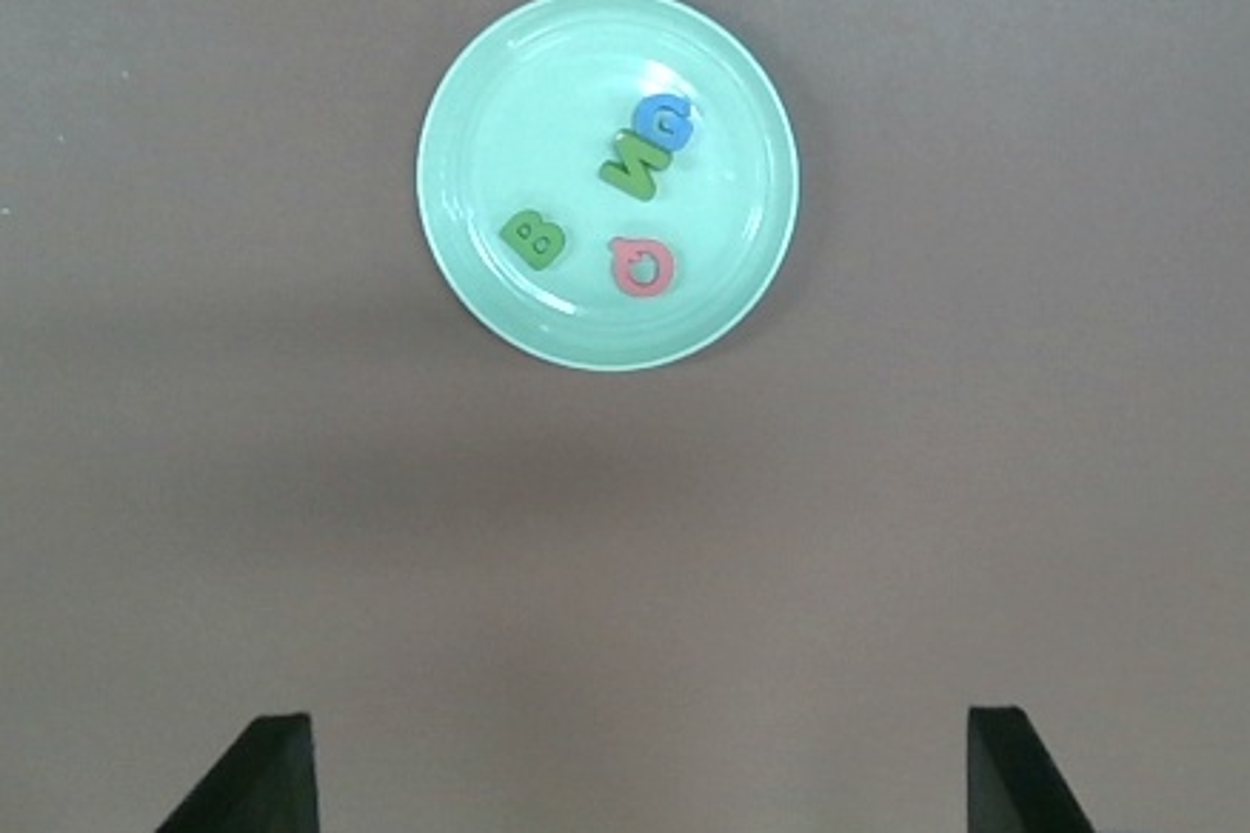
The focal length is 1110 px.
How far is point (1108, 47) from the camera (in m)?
0.581
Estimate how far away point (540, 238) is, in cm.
59.9
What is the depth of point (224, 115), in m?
0.594
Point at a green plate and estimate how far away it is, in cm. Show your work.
Position in the image: (609, 149)
Endpoints: (418, 179), (797, 179)
Span in pixels = 797 - 418 = 379 px
Actual span ≈ 19.8 cm
Distance = focal length · actual span / span in pixels = 1110 · 19.8 / 379 = 58.0 cm
